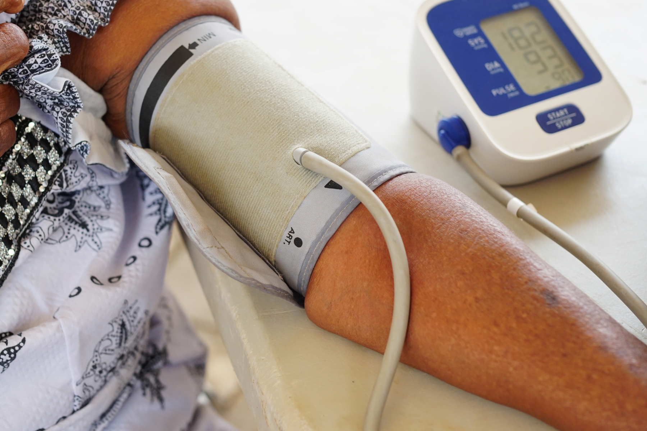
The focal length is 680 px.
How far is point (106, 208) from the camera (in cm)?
42.7
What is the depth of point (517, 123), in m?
0.42
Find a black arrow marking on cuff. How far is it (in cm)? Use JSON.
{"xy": [158, 89], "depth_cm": 38.1}
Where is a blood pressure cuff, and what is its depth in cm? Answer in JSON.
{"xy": [245, 154], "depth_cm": 35.4}
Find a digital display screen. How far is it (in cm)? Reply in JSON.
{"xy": [531, 50], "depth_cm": 44.4}
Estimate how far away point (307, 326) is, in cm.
35.1
